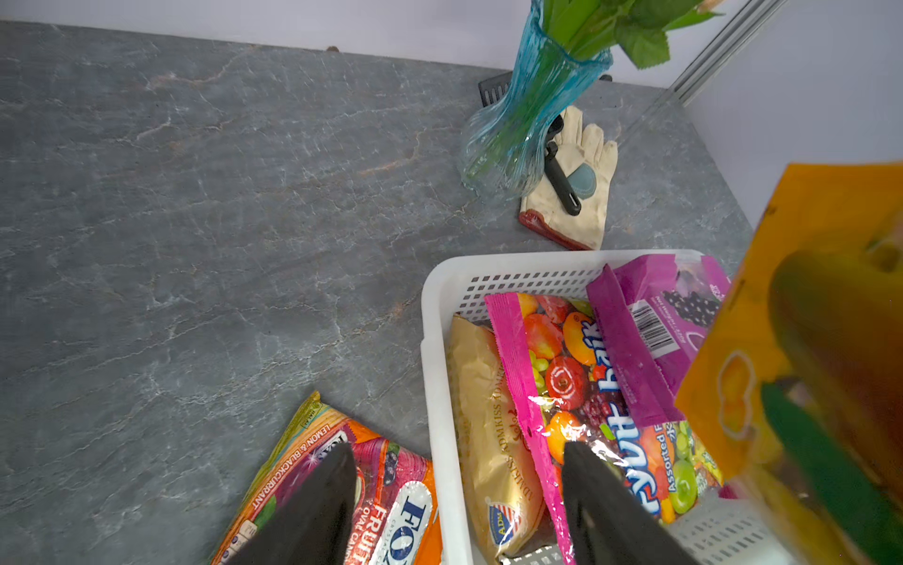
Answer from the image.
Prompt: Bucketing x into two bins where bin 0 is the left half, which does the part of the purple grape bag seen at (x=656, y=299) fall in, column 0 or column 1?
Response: column 1

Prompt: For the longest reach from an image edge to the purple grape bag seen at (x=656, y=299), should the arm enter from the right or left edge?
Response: left

